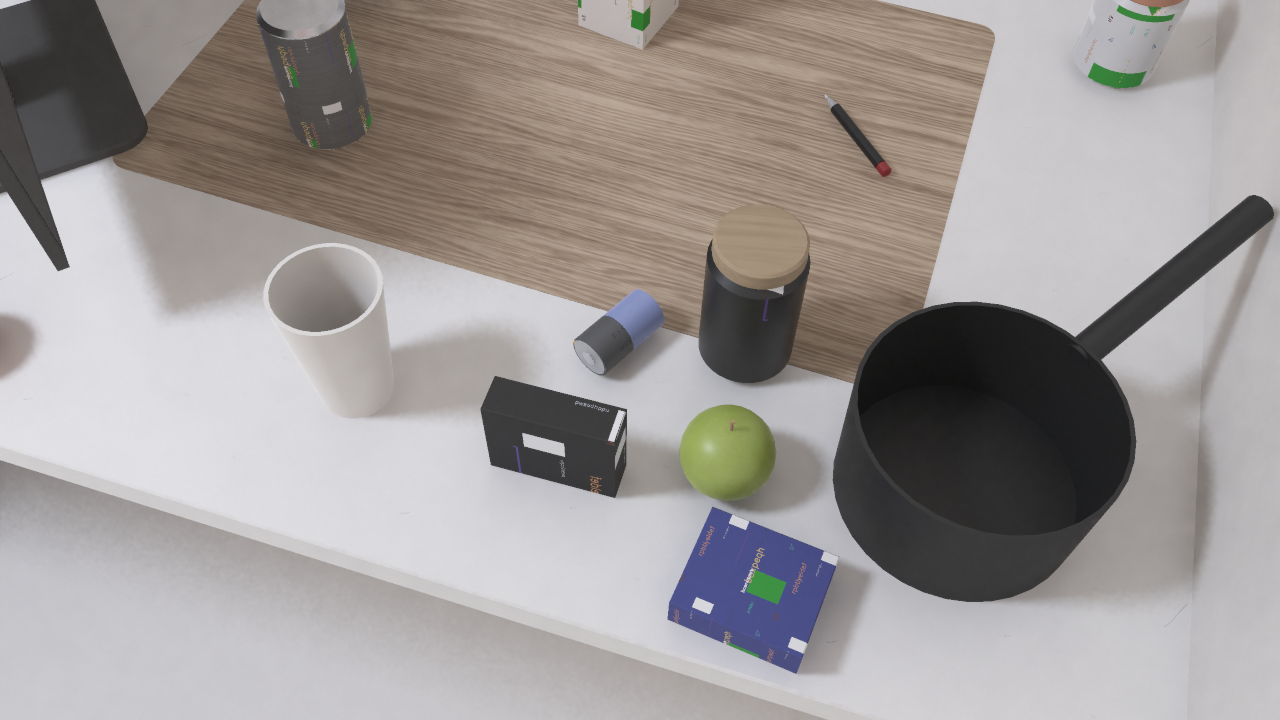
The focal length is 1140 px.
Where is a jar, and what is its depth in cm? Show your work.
Position in the image: (753, 292)
Edges: (704, 285), (802, 301)
Span in pixels = √((802 − 704)² + (301 − 285)²) = 99 px
Physical span ≈ 6.4 cm
Depth = focal length × physical span / span in pixels = 1140 × 6.4 / 99 = 73.7 cm
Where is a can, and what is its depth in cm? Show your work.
Position in the image: (316, 70)
Edges: (276, 80), (358, 60)
Span in pixels = √((358 − 276)² + (80 − 60)²) = 84 px
Physical span ≈ 6.4 cm
Depth = focal length × physical span / span in pixels = 1140 × 6.4 / 84 = 86.9 cm
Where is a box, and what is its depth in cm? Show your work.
Position in the image: (753, 589)
Edges: (687, 563), (817, 614)
Span in pixels = √((817 − 687)² + (614 − 563)²) = 140 px
Physical span ≈ 8.4 cm
Depth = focal length × physical span / span in pixels = 1140 × 8.4 / 140 = 68.4 cm
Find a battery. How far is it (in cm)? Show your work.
Position in the image: (618, 332)
Edges: (582, 362), (655, 301)
Span in pixels = √((655 − 582)² + (362 − 301)²) = 95 px
Physical span ≈ 6.8 cm
Depth = focal length × physical span / span in pixels = 1140 × 6.8 / 95 = 81.6 cm
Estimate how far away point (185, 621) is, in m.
1.480
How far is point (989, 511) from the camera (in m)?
0.756
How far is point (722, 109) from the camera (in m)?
0.974
